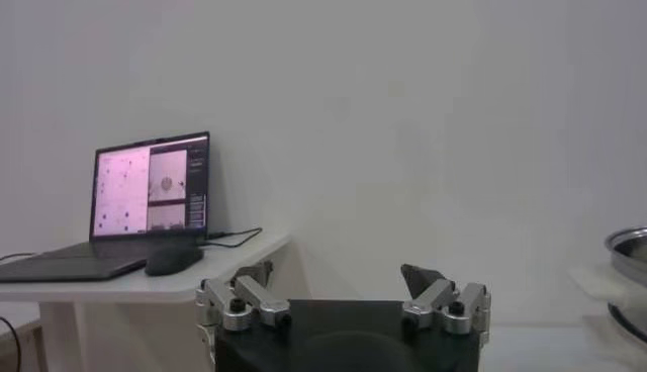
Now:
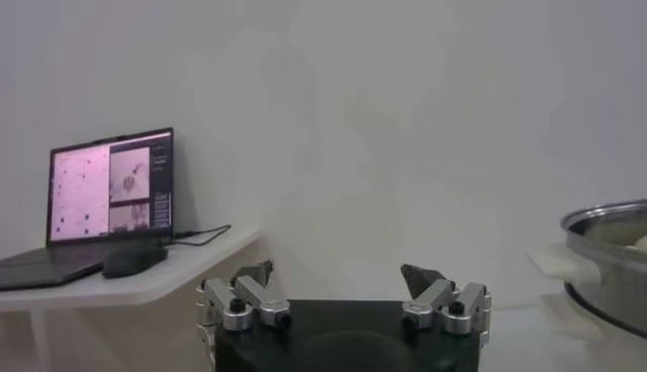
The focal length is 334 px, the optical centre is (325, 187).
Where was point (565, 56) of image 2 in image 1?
[612, 67]
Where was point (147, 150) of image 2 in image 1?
[184, 152]
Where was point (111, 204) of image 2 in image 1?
[150, 203]
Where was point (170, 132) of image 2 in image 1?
[206, 136]
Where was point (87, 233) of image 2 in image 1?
[127, 229]
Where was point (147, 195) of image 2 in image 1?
[183, 196]
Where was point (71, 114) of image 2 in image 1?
[115, 117]
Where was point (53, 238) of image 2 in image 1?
[95, 233]
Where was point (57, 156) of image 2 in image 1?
[101, 155]
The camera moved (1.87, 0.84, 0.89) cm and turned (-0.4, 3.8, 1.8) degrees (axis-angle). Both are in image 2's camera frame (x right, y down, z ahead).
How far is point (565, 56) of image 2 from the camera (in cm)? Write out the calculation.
In image 1: (612, 67)
Lens distortion: small
Corrected for the turn = (612, 67) rotated by (0.4, -3.8, -1.8) degrees = (573, 62)
Shift in x = 573 − 565 = 8 px, too small to triangulate
Depth ≈ 58.0 cm
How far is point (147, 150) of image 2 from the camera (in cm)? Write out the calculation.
In image 1: (184, 152)
Lens distortion: small
Corrected for the turn = (184, 152) rotated by (0.4, -3.8, -1.8) degrees = (156, 153)
Shift in x = 156 − 147 = 9 px, too small to triangulate
Depth ≈ 76.7 cm
